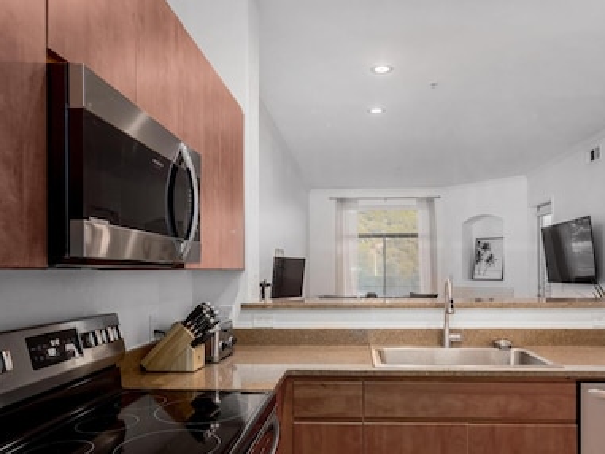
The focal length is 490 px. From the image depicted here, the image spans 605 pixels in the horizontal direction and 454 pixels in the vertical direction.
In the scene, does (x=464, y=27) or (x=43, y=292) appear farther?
(x=464, y=27)

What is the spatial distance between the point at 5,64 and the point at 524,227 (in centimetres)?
765

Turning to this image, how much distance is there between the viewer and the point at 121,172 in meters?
1.09

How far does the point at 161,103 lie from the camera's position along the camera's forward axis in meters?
1.44

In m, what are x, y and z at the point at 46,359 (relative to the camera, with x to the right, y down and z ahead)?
(-0.65, 0.34, 1.27)

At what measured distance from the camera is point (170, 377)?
181 centimetres

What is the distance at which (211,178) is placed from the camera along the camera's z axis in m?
1.92

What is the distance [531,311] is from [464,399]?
0.78 metres

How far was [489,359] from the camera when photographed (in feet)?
7.82

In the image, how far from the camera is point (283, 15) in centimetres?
289

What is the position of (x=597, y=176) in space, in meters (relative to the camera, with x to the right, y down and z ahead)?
(3.20, -0.53, 5.23)

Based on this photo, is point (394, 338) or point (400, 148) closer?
point (394, 338)

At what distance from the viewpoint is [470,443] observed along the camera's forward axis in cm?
191

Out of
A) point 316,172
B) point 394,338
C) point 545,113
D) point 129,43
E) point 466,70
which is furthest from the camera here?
point 316,172

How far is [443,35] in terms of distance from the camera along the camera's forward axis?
3.11m

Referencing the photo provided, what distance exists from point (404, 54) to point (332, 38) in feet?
1.80

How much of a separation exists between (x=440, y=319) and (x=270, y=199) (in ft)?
8.23

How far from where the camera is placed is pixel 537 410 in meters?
1.89

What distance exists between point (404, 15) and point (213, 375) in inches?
88.1

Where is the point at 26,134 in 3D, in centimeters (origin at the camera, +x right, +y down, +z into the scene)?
(-46, -15, 86)

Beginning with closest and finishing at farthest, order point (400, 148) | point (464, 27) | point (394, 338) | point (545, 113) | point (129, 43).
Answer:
point (129, 43)
point (394, 338)
point (464, 27)
point (545, 113)
point (400, 148)

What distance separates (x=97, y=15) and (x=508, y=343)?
86.1 inches

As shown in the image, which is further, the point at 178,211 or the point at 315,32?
the point at 315,32
